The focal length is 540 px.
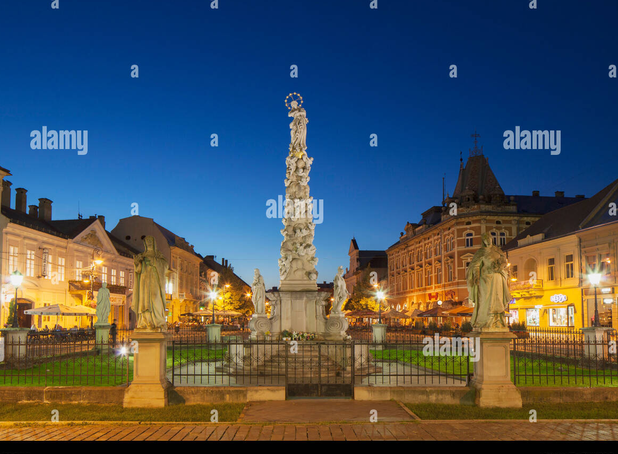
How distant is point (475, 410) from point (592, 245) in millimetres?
32318

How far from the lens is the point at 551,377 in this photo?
1611 cm

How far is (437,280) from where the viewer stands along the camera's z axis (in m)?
64.9

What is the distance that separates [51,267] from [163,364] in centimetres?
3493

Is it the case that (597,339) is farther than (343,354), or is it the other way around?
(597,339)

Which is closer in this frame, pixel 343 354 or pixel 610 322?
pixel 343 354

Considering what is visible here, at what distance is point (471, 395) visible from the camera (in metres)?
11.8

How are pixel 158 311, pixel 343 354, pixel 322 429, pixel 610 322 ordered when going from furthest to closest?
pixel 610 322
pixel 343 354
pixel 158 311
pixel 322 429

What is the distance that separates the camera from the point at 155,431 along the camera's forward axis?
357 inches

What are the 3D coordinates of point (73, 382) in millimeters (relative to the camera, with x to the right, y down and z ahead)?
(-5858, 3855, 13266)

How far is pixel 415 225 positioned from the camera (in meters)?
76.4

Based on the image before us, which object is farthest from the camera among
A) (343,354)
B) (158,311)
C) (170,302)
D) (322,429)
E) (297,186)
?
(170,302)

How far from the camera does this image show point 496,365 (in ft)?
38.0

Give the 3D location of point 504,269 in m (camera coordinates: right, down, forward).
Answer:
(4.25, 0.92, 11.93)

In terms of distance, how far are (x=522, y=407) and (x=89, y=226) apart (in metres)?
44.4

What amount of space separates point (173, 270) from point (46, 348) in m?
48.3

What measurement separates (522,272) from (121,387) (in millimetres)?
43459

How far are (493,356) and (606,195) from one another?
113ft

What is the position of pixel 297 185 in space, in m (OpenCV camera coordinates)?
(-0.43, -1.57, 20.43)

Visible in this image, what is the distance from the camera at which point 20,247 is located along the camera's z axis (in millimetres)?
37984

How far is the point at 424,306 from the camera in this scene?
68.0 metres

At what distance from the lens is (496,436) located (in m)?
8.90

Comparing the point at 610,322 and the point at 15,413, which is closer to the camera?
the point at 15,413
